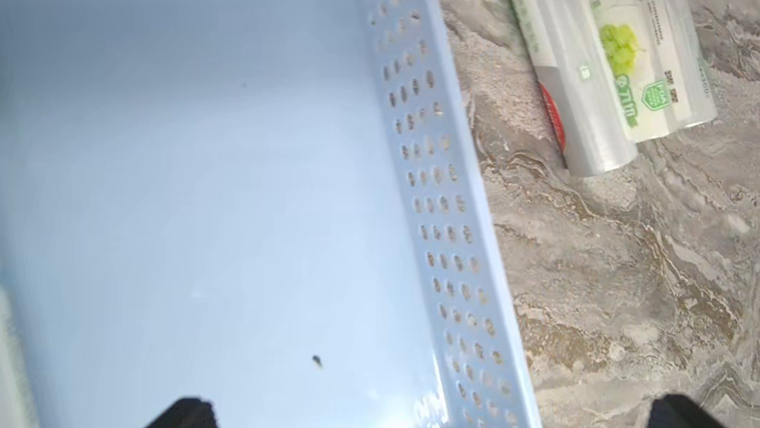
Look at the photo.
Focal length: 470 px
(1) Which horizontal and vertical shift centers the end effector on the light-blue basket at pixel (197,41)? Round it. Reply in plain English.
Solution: Roughly 12 cm left and 3 cm up.
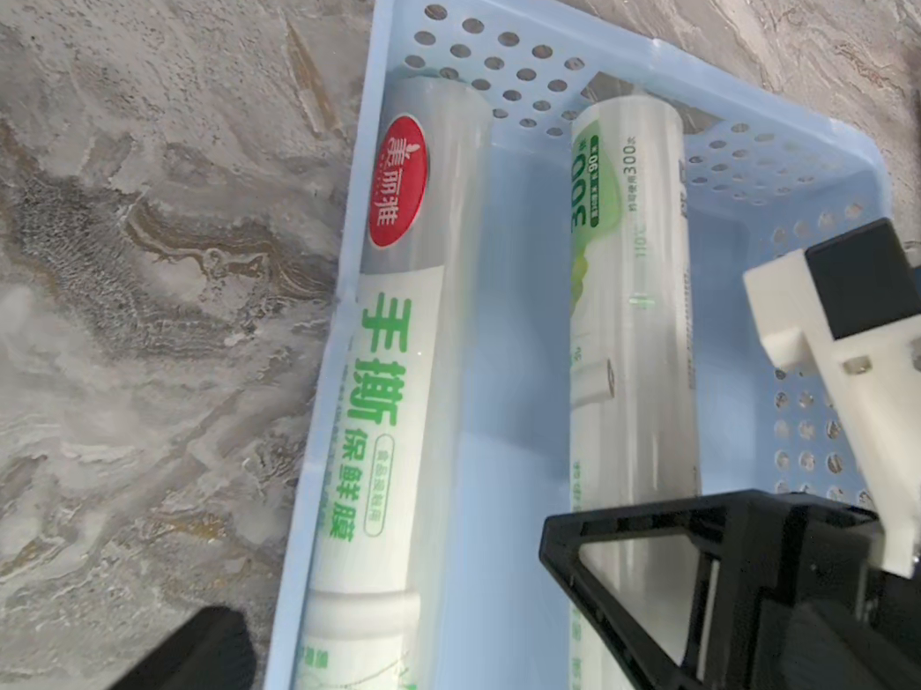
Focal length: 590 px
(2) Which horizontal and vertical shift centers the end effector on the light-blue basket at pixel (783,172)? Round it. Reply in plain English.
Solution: Roughly 13 cm right and 1 cm up.
